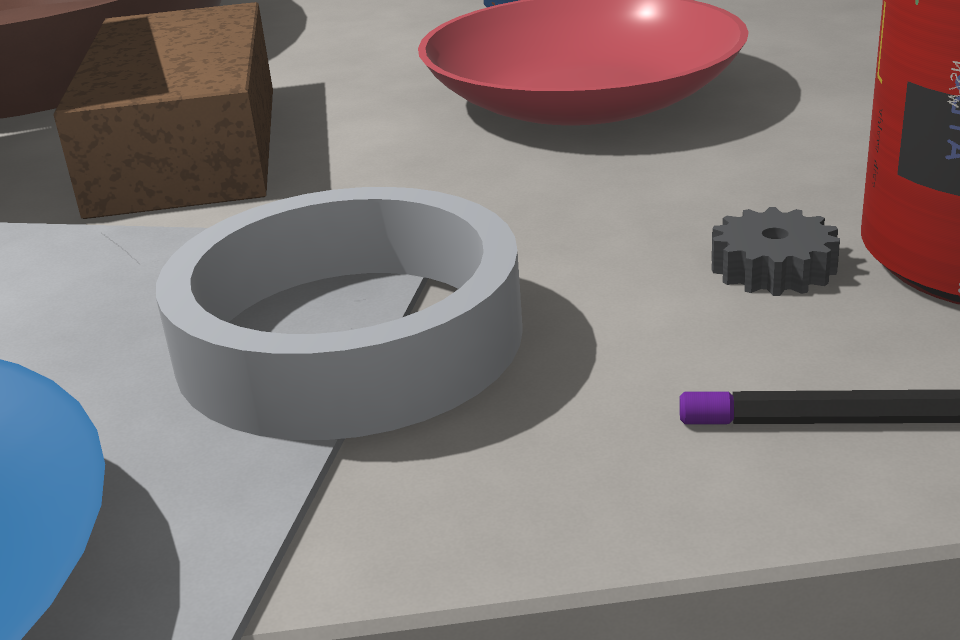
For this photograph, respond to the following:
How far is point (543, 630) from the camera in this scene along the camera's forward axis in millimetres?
232

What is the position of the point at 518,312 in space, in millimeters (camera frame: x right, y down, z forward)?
(10, -2, 304)

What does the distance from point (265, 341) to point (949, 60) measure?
17.7 cm

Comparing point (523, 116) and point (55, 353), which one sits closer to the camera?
point (55, 353)

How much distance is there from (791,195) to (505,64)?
0.538 feet

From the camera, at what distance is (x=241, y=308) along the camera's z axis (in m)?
0.335

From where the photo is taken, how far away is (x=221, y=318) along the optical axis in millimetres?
326

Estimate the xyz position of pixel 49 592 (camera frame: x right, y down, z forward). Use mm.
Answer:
(-75, 48, 206)

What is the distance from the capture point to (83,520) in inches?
8.78

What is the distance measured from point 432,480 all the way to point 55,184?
0.244 m

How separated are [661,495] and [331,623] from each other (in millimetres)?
76

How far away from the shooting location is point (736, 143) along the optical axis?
1.393 feet

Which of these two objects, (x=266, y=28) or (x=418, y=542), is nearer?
(x=418, y=542)

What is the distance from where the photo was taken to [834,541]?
23.8 cm

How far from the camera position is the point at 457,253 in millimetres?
331

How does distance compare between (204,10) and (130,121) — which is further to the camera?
(204,10)

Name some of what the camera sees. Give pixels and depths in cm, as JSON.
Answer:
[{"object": "bowl", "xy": [582, 56], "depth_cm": 50.8}, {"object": "gear", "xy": [775, 251], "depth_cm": 32.7}]

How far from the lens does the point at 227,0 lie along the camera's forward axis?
663 millimetres
